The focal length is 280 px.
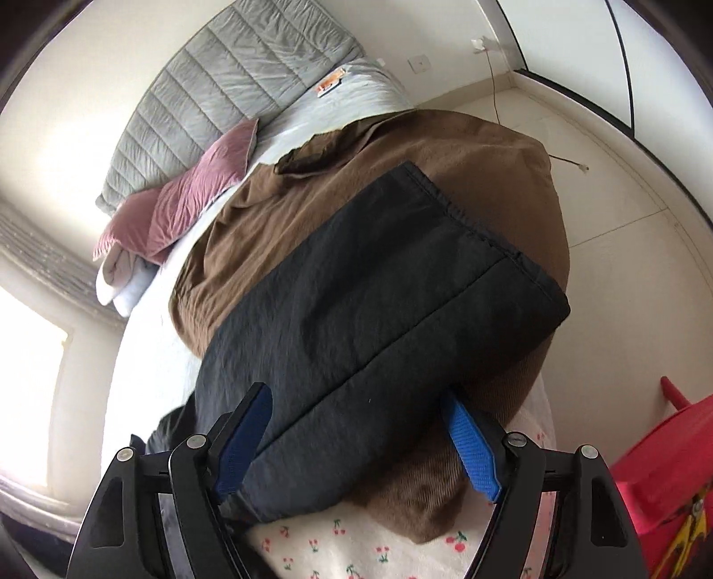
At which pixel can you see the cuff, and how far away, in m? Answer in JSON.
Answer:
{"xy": [499, 241], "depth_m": 0.116}

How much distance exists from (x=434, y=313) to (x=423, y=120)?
0.224 m

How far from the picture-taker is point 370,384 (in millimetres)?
118

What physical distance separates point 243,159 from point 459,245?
93.0 cm

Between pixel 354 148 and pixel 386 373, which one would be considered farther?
pixel 354 148

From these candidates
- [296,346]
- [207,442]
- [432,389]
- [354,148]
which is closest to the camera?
[207,442]

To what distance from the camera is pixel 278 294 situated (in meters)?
0.191

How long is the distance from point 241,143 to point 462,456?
1.091 m

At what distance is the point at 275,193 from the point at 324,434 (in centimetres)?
29.1

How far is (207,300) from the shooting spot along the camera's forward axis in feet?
1.132

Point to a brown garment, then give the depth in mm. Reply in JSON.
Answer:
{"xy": [445, 152], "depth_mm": 197}

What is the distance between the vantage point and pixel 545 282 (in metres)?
0.096

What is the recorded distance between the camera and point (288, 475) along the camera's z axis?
132 millimetres

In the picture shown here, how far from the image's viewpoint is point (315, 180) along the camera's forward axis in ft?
0.941

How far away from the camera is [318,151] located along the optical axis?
0.877ft

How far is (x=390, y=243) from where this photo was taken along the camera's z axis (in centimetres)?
15.3

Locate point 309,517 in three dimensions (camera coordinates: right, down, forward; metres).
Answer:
(-0.036, 0.157, 0.164)

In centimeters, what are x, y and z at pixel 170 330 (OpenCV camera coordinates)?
(-44.4, 4.7, 54.7)

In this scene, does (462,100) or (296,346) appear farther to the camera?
(462,100)
